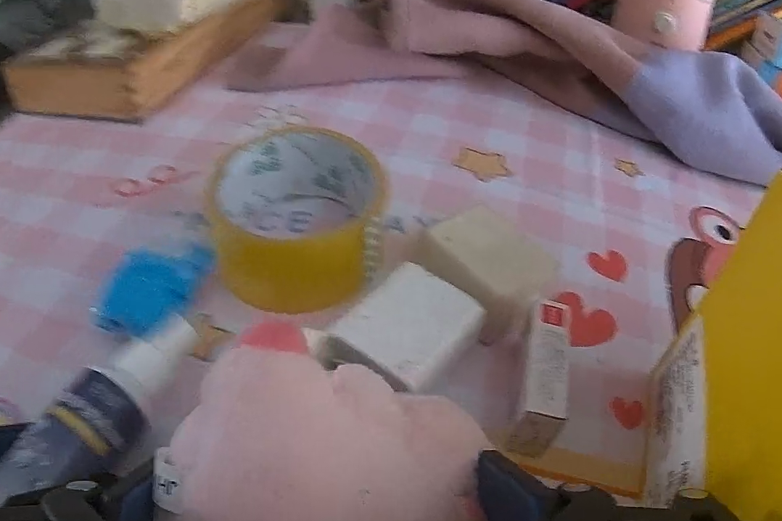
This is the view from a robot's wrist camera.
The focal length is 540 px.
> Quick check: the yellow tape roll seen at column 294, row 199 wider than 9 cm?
No.
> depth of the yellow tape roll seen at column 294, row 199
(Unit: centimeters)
Approximately 29.5 cm.
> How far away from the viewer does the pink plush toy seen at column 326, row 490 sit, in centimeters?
Approximately 9.6 cm.
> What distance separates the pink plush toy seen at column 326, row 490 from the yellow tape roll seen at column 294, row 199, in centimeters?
Approximately 22.4 cm.
